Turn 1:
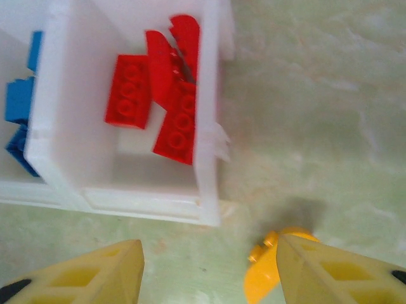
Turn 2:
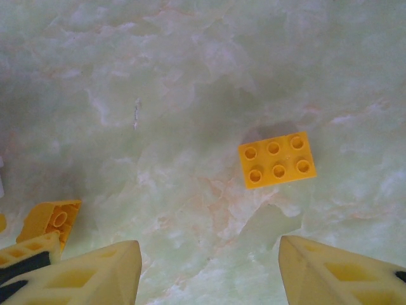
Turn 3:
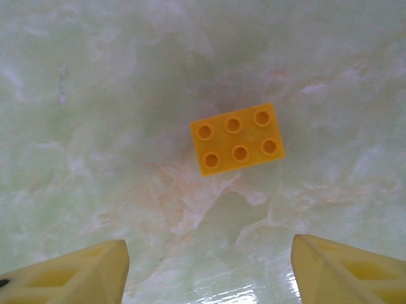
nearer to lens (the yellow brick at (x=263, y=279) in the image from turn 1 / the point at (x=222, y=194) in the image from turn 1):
the yellow brick at (x=263, y=279) in the image from turn 1
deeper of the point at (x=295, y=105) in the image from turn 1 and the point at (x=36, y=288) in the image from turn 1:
the point at (x=295, y=105) in the image from turn 1
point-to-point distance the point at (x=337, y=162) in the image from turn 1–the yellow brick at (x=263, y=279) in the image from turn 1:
10.4 cm
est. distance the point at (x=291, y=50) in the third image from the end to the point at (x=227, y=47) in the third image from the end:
5.6 cm
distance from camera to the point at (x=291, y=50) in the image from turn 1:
21.3 cm
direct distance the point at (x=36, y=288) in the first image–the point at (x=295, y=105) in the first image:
20.1 cm
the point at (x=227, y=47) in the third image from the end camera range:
20.5 cm
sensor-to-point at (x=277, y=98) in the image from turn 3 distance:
15.5 cm
